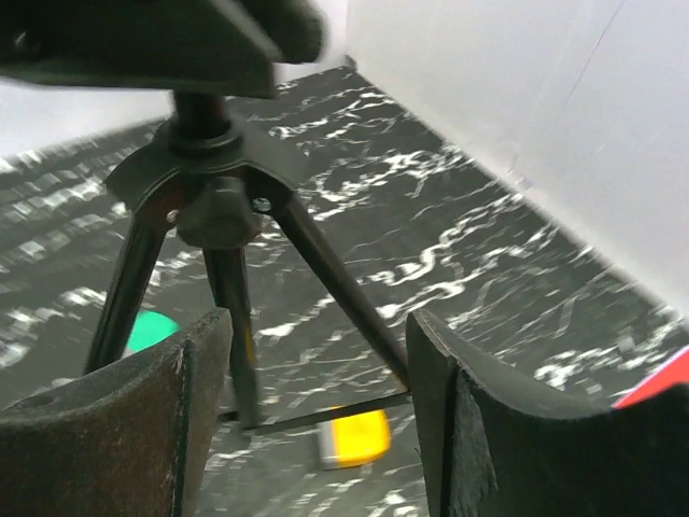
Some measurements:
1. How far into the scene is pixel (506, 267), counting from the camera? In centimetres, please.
51.4 cm
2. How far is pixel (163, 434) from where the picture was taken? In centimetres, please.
9.0 cm
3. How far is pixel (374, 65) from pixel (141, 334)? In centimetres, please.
57.0 cm
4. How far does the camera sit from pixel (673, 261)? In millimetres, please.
491 mm
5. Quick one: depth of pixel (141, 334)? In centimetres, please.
39.7 cm
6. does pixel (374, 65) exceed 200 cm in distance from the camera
nope
